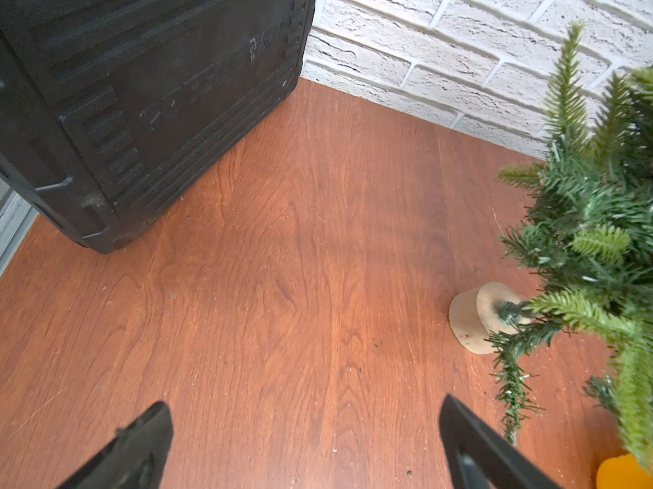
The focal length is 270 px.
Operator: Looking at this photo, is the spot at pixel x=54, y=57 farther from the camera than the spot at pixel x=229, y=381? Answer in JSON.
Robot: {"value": false}
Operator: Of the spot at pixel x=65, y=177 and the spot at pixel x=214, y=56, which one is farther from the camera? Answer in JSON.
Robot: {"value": "spot at pixel x=214, y=56"}
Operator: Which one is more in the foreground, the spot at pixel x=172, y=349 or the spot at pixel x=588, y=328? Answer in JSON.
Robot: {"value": "spot at pixel x=588, y=328"}
